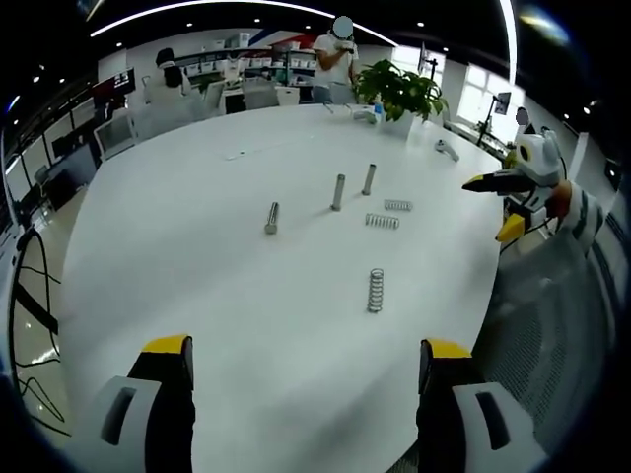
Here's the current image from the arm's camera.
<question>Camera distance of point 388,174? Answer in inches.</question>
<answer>17.2 inches</answer>
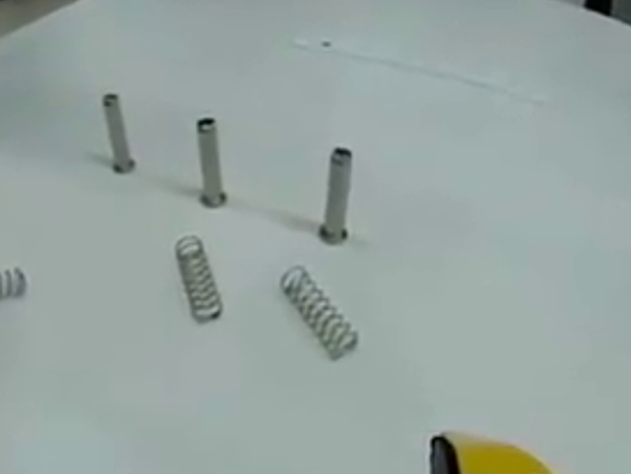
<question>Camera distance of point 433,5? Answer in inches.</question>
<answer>27.8 inches</answer>
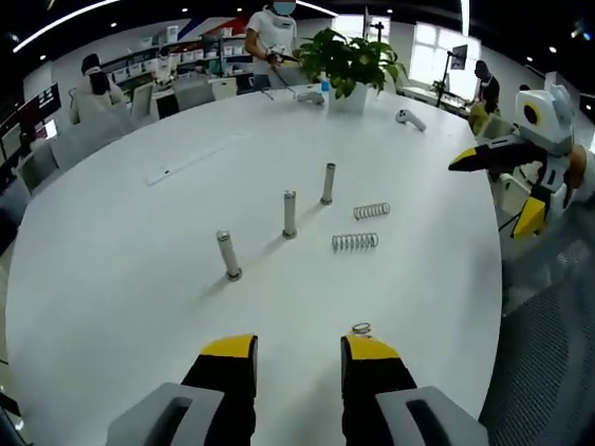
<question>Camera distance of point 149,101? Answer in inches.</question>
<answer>58.3 inches</answer>
